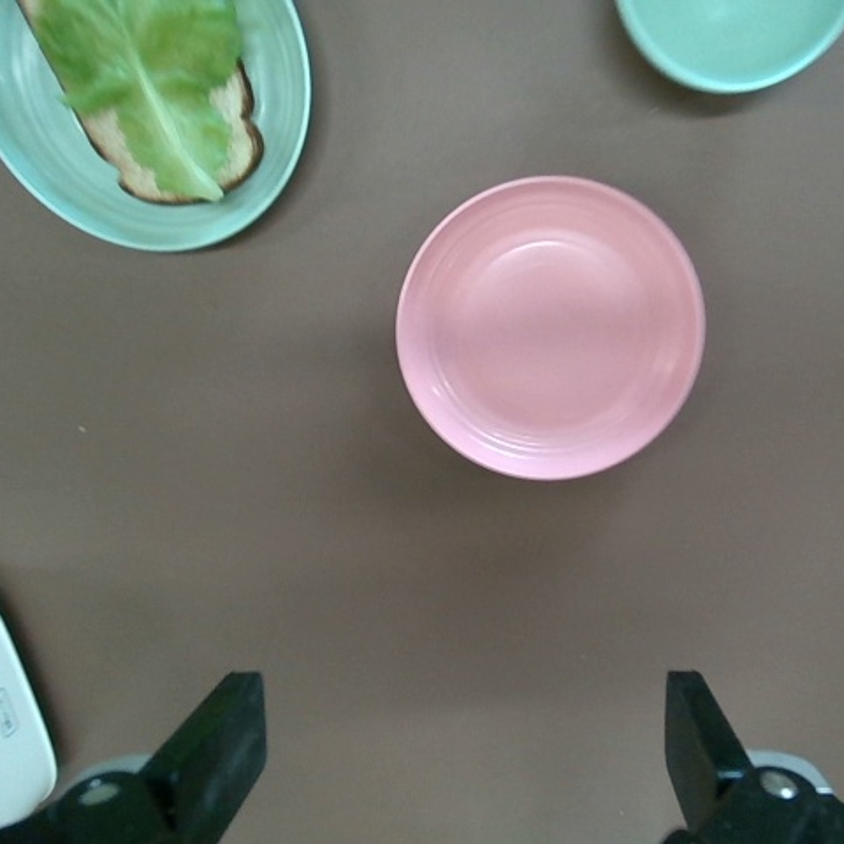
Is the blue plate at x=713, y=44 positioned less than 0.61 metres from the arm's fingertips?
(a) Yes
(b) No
(a) Yes
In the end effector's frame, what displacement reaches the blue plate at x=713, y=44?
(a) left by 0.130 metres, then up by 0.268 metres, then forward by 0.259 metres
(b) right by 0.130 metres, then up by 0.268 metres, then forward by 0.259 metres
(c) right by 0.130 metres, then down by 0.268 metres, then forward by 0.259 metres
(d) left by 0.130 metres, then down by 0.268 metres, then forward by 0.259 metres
(b) right by 0.130 metres, then up by 0.268 metres, then forward by 0.259 metres
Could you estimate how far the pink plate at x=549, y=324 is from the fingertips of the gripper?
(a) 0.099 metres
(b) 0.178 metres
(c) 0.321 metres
(c) 0.321 metres
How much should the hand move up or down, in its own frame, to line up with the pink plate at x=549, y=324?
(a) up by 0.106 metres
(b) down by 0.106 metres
(a) up by 0.106 metres
